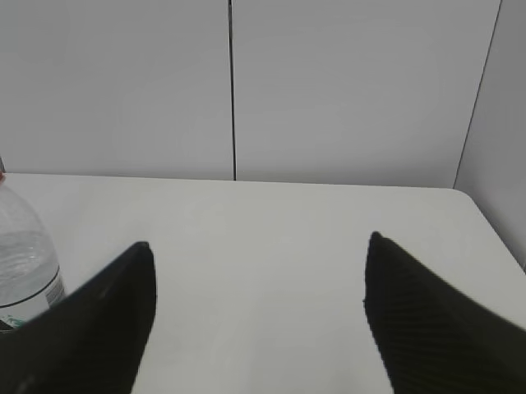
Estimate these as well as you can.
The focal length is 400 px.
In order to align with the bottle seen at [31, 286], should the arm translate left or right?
left
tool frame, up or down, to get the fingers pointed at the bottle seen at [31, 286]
down
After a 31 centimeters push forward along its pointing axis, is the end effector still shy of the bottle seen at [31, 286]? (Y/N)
N
